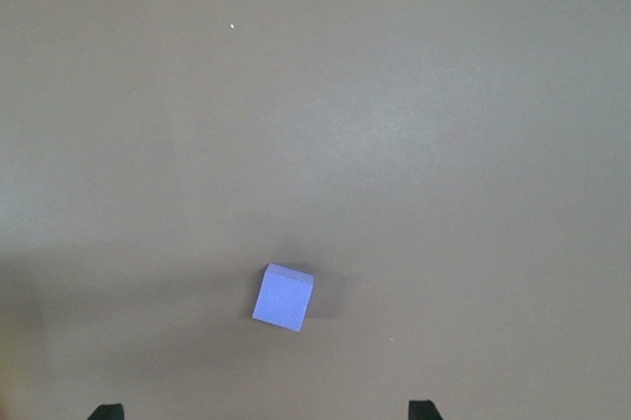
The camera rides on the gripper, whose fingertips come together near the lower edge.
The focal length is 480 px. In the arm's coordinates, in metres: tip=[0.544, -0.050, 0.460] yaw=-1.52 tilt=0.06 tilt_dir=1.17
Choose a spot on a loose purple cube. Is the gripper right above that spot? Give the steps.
Loose purple cube: at (280, 296)
Going straight down, the gripper lands at: (306, 249)
Error right in the image ~ -0.030 m
Error up in the image ~ -0.049 m
Image right, in the arm's axes = (cos(yaw), sin(yaw)) = (cos(-1.52), sin(-1.52)) = (0.051, -0.999)
Image up, in the arm's axes = (-sin(yaw), cos(yaw)) = (0.999, 0.051)
Move = error right * image right + error up * image up = -0.030 * (0.051, -0.999) + (-0.049) * (0.999, 0.051) = (-0.050, 0.027) m
New position = tip + move = (0.544, -0.050) + (-0.050, 0.027) = (0.494, -0.023) m
Length of the move = sqrt((-0.050)**2 + 0.027**2) = 0.057 m
Lined up (within 0.02 m)? 0.057 >= 0.02, so no
